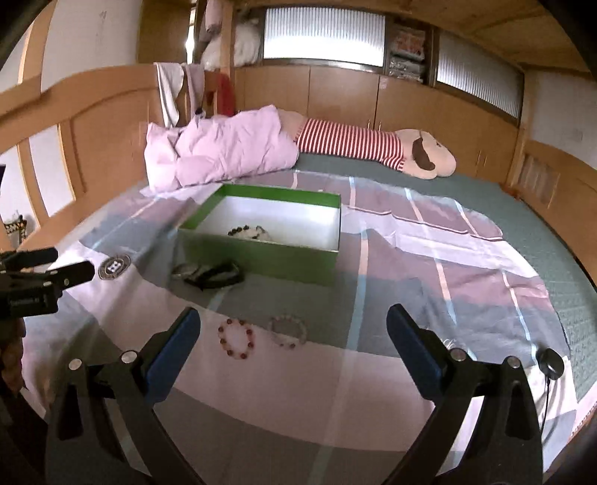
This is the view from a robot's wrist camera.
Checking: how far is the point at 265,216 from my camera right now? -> Around 53.2 cm
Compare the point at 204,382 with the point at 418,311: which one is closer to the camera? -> The point at 204,382
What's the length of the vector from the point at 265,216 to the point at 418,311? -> Around 38.3 cm
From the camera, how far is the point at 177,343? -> Around 8.1 cm
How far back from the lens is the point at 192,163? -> Around 63.5 cm
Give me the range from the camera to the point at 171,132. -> Around 68.0 cm
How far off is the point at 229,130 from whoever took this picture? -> Around 72.8 cm
